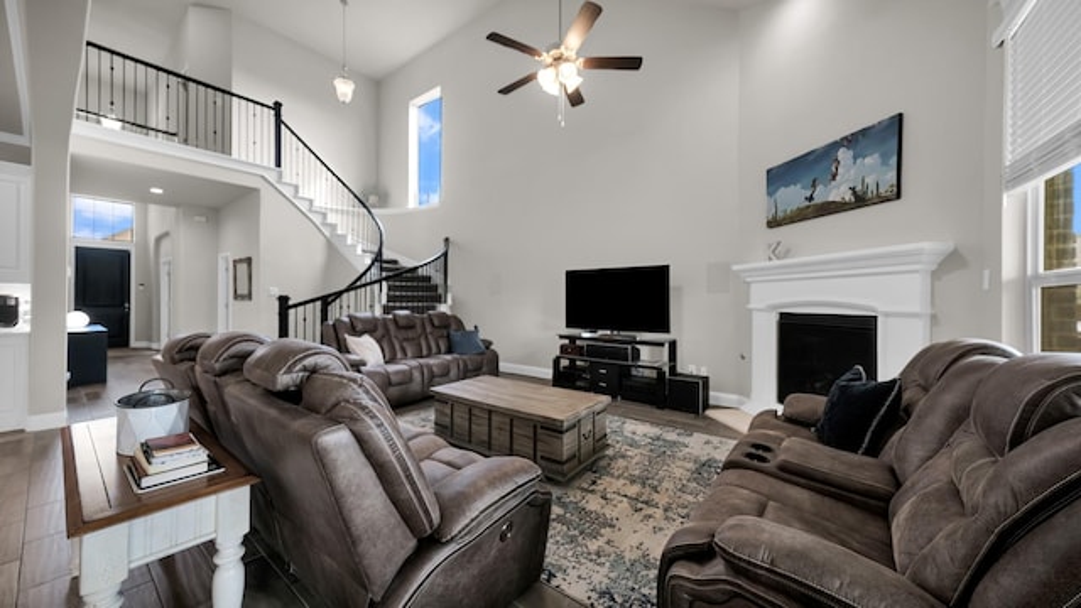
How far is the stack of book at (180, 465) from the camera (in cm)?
128.4
